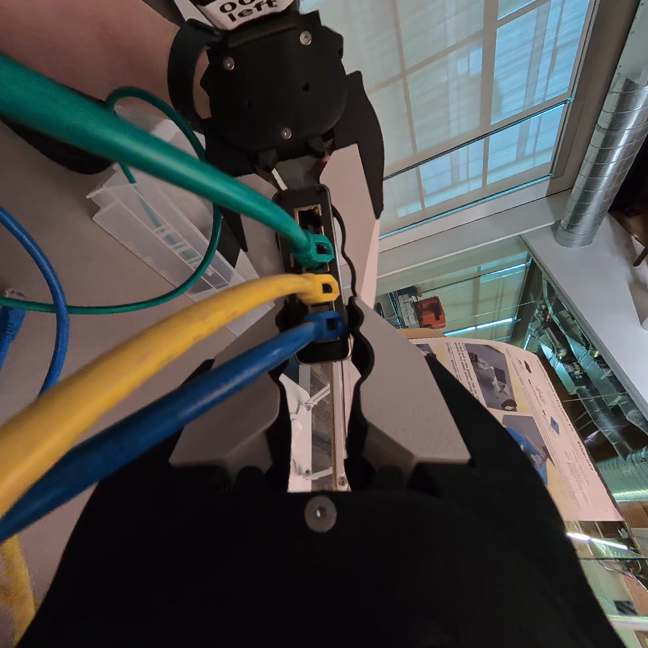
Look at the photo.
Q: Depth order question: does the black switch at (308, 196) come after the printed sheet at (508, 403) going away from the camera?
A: no
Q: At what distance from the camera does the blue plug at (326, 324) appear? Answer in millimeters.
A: It's 113 mm away.
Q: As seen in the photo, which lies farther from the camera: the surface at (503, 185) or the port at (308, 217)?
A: The surface at (503, 185), I'd say.
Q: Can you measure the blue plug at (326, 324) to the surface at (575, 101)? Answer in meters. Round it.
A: Just about 3.75 m.
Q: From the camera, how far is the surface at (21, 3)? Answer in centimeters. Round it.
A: Roughly 20 cm from the viewpoint.
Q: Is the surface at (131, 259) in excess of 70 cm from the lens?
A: no
